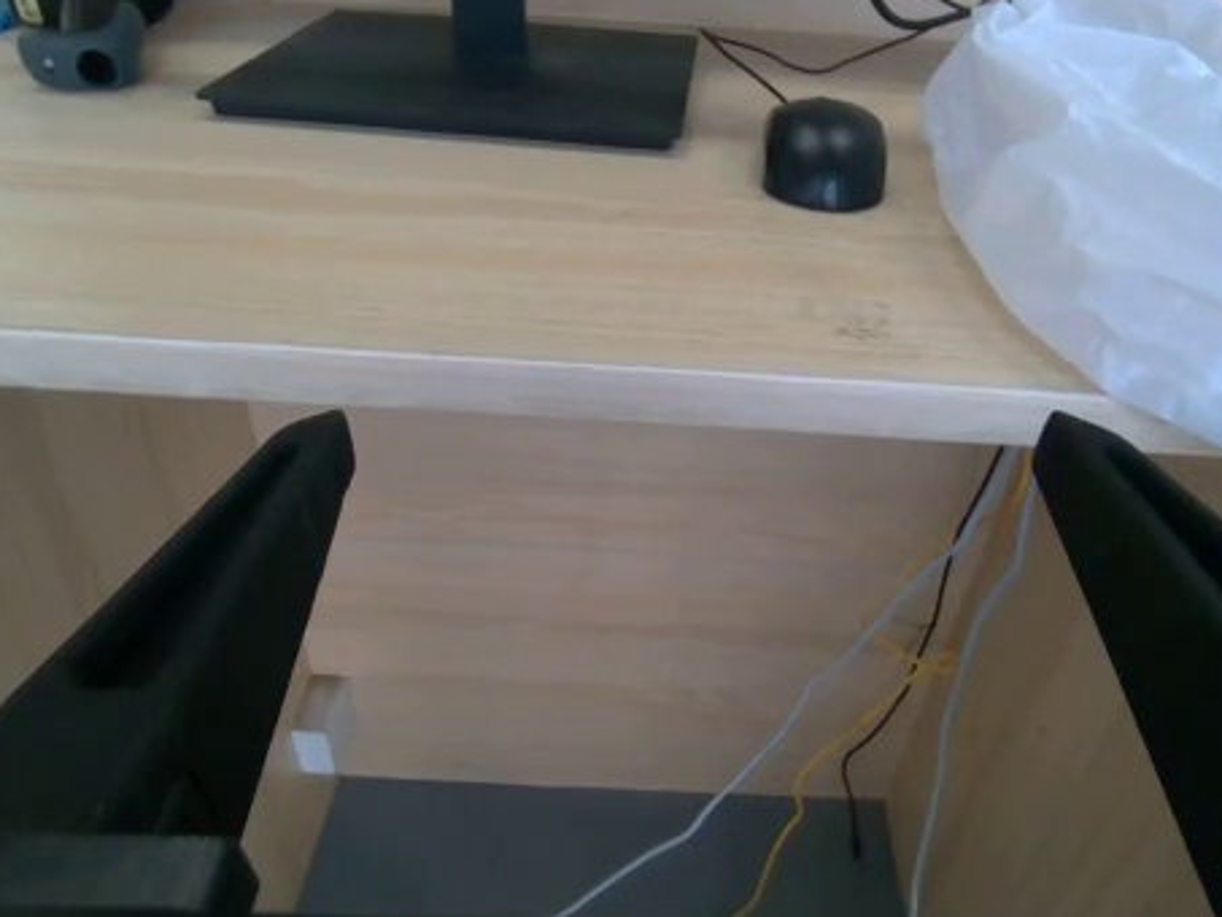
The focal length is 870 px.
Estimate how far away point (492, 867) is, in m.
1.038
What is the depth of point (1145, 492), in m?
0.113
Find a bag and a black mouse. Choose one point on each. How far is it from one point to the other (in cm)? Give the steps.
Bag: at (1220, 200), depth ~ 21.4 cm
Black mouse: at (826, 146), depth ~ 35.8 cm
Offset in the image plane ~ 9.5 cm
Depth offset = 35.8 - 21.4 = 14.4 cm
Distance = sqrt(offset in the image plane**2 + depth offset**2) = sqrt(9.5**2 + 14.4**2) = 17.3 cm
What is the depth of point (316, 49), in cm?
47.1
